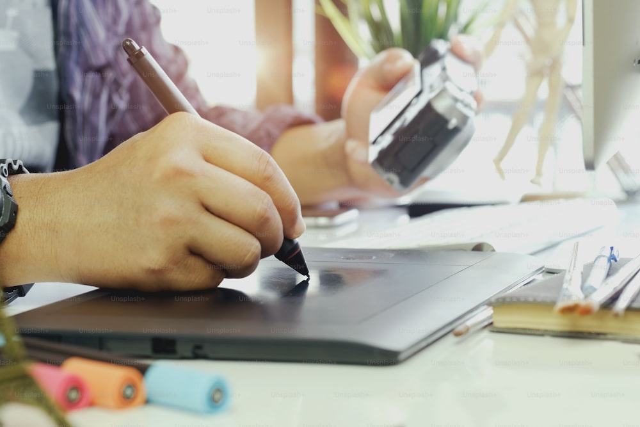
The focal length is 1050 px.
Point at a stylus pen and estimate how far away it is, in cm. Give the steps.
Position in the image: (182, 104)
Endpoints: (126, 40), (308, 274)
Size in the image = √((308 - 126)² + (274 - 40)²) = 296 px
Physical size ≈ 16.2 cm
Distance from the camera = focal length · physical size / size in the image = 1050 · 16.2 / 296 = 57.5 cm
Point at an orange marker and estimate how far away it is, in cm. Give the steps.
Position in the image: (109, 382)
Endpoints: (63, 362), (146, 399)
Size in the image = √((146 - 63)² + (399 - 362)²) = 91 px
Physical size ≈ 3.5 cm
Distance from the camera = focal length · physical size / size in the image = 1050 · 3.5 / 91 = 40.4 cm
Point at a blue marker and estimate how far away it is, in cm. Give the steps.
Position in the image: (155, 378)
Endpoints: (0, 335), (228, 399)
Size in the image = √((228 - 0)² + (399 - 335)²) = 237 px
Physical size ≈ 9.1 cm
Distance from the camera = focal length · physical size / size in the image = 1050 · 9.1 / 237 = 40.3 cm
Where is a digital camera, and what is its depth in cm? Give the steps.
Position in the image: (424, 119)
Endpoints: (389, 183), (457, 57)
Size in the image = √((457 - 389)² + (183 - 57)²) = 143 px
Physical size ≈ 11.5 cm
Distance from the camera = focal length · physical size / size in the image = 1050 · 11.5 / 143 = 84.4 cm
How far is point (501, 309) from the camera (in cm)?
48.5
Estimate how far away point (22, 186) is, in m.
0.610
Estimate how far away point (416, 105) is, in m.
0.832
